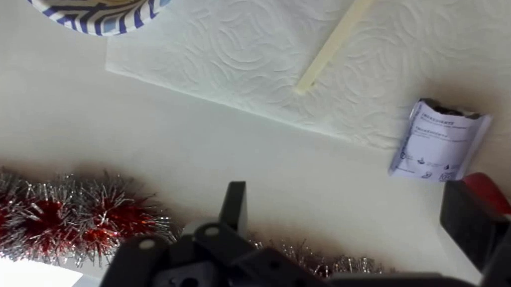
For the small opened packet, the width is 5.8 cm.
